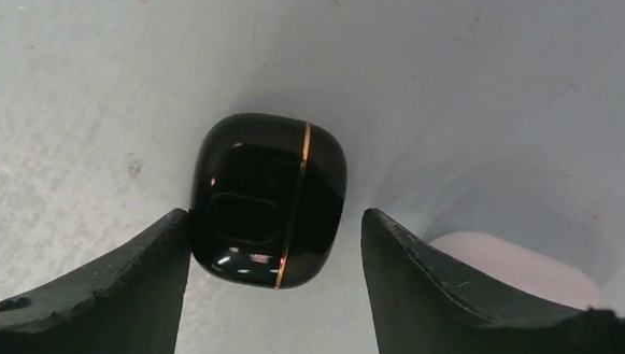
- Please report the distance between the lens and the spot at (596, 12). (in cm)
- 14 centimetres
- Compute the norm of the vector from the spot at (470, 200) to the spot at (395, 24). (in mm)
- 63 millimetres
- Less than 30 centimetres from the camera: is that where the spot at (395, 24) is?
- yes
